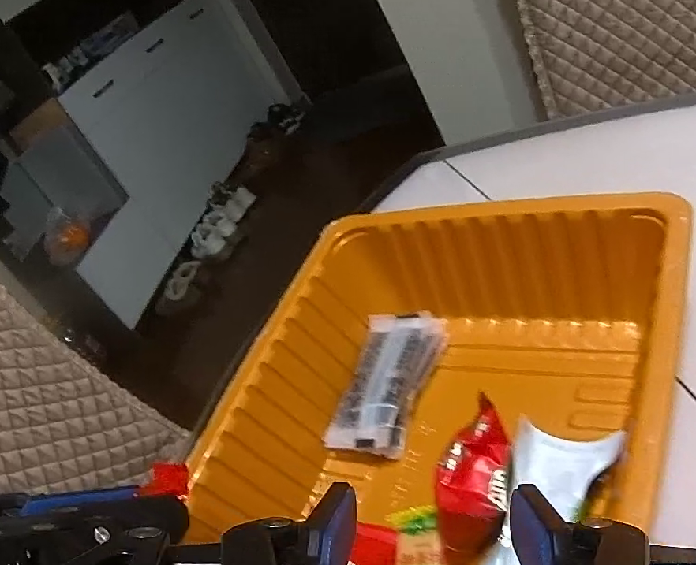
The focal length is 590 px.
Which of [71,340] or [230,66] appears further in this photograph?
[230,66]

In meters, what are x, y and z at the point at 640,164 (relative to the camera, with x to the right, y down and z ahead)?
(0.209, -0.092, 0.387)

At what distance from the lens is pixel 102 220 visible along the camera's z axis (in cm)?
208.0

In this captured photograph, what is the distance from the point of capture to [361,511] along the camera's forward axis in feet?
0.949

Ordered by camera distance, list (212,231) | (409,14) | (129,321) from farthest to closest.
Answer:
(212,231)
(129,321)
(409,14)

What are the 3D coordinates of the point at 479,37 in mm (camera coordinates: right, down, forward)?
(278, -563, 1233)

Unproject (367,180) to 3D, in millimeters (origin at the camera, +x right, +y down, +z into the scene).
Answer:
(67, -383, 2197)

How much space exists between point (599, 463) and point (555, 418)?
0.049 metres

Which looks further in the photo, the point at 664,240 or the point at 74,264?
the point at 74,264

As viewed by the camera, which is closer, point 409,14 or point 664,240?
point 664,240

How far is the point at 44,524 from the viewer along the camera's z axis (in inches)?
5.61

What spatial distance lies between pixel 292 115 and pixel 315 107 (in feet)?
0.476

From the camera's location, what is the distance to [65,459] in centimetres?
80.1

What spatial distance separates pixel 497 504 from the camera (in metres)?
0.223

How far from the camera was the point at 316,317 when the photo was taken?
0.342 metres

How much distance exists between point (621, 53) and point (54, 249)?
1.887 metres

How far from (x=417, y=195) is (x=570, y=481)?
0.310 m

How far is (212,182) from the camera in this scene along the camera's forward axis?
8.466ft

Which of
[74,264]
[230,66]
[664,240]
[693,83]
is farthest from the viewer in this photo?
[230,66]

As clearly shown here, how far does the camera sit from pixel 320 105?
9.840ft

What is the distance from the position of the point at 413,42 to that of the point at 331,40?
1738mm

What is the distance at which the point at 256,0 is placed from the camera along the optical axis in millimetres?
2839

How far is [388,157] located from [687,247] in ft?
6.797
